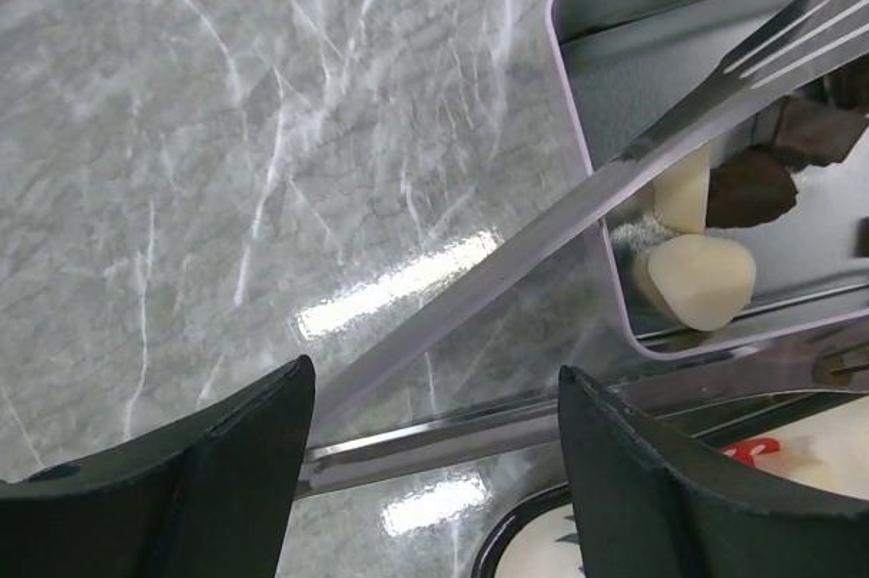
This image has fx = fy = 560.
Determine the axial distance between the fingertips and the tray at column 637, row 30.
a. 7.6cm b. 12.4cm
b
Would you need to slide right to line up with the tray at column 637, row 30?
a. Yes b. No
a
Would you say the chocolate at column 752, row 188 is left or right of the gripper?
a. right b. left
a
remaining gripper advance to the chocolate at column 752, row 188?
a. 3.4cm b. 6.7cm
b
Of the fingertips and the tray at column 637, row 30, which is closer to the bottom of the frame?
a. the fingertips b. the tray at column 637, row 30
a
